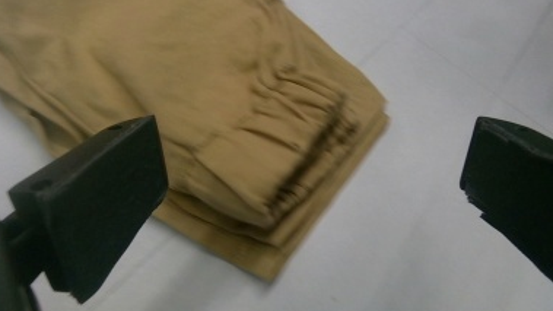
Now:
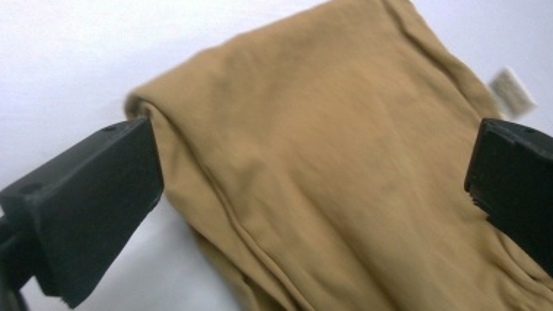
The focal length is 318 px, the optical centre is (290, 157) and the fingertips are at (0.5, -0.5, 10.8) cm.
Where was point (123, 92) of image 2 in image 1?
out of view
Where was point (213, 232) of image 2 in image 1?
[0, 80]
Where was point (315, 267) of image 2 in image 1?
[93, 100]
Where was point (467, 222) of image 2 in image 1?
[245, 73]
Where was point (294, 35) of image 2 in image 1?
out of view
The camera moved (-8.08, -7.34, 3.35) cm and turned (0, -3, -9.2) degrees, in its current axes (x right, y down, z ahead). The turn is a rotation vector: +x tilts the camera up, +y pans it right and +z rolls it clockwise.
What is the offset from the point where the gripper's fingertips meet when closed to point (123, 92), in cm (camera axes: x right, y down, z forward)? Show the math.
In image 1: out of view, so can't triangulate
Estimated depth ≈ 15.8 cm
Right of the camera = (x − centre x) × depth ÷ focal length = (123 − 290) × 15.8 ÷ 318 = -8.3 cm
Down from the camera = (y − centre y) × depth ÷ focal length = (92 − 157) × 15.8 ÷ 318 = -3.2 cm
Offset = (right, down, depth) − fingertips = (-8.3, -3.2, 15.8) − (0.5, -0.5, 10.8) = (-8.8, -2.7, 5.0) cm
Would closing now pinch that exact spot? no
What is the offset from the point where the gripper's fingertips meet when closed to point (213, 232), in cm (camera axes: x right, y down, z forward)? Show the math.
In image 1: (0, 80)
Lens distortion: small
Corrected for the turn = (0, 80) rotated by (0, 3, 9.2) degrees = (44, 41)
Shift in y = 41 − 232 = -191 px
Pixels from centre = 41 − 157 = -116 px
Depth = (focal length × move down − pixels from centre × move ahead) ÷ shift = (318 × (-7.34) − (-116) × 3.35) ÷ (-191) = (-2334.12 − (-388.6)) ÷ (-191) = -1945.52 ÷ (-191) = 10.2 cm
Right of the camera = (x − centre x) × depth ÷ focal length = (213 − 290) × 10.2 ÷ 318 = -2.5 cm
Down from the camera = (y − centre y) × depth ÷ focal length = (232 − 157) × 10.2 ÷ 318 = 2.4 cm
Offset = (right, down, depth) − fingertips = (-2.5, 2.4, 10.2) − (0.5, -0.5, 10.8) = (-3.0, 2.9, -0.6) cm
Would closing now pinch that exact spot? no
